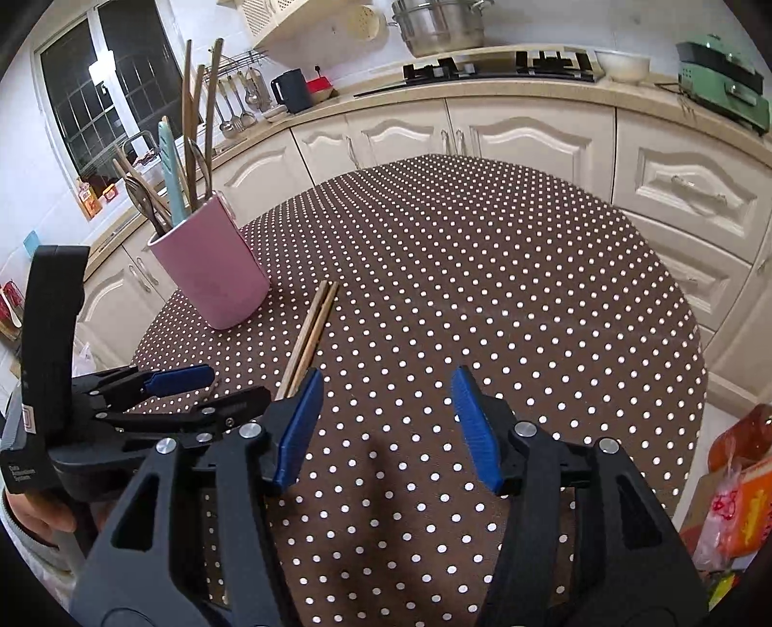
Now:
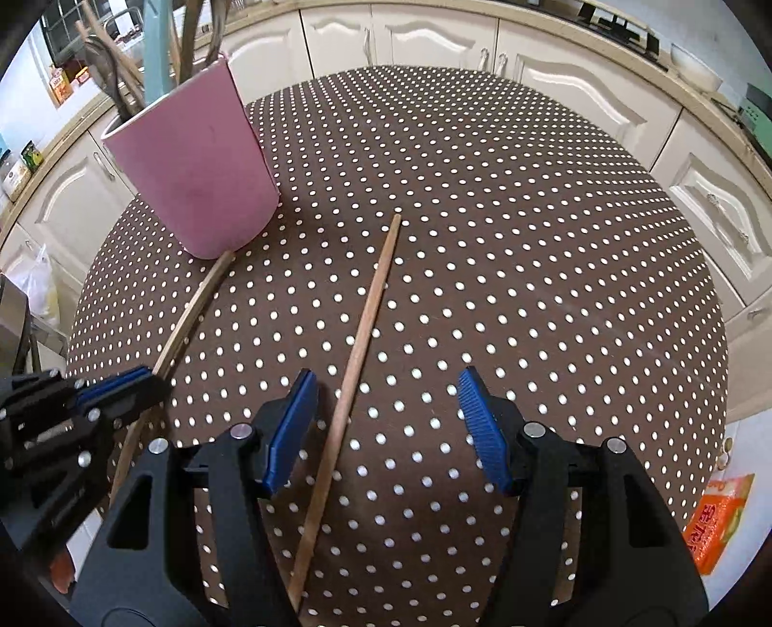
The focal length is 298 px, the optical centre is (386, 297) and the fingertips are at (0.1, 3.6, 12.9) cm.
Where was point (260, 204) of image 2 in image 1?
[254, 290]
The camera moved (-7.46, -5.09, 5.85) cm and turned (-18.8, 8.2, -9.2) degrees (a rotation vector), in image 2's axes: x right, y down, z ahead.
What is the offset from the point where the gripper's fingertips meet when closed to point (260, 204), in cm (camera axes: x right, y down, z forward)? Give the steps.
Match in image 1: (254, 290)
Lens distortion: too large to triangulate
Estimated depth ≈ 15.1 cm
Right of the camera ≈ -7.1 cm
Down from the camera ≈ -5.2 cm
Offset = (right, down, depth) - fingertips = (-7.1, -5.2, 15.1) - (0.1, 3.6, 12.9) = (-7.2, -8.8, 2.2) cm
Between the fingers? no
